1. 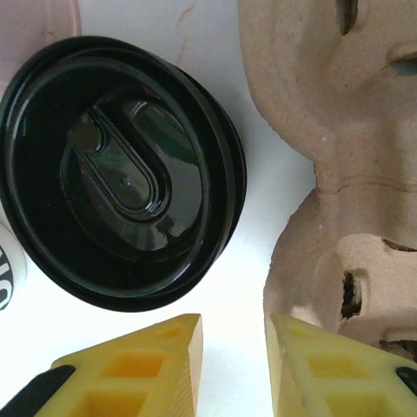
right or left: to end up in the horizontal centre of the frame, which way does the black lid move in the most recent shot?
right
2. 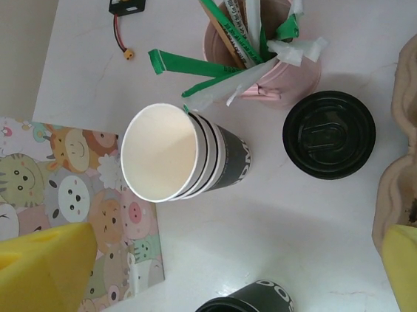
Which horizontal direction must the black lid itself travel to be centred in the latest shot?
left
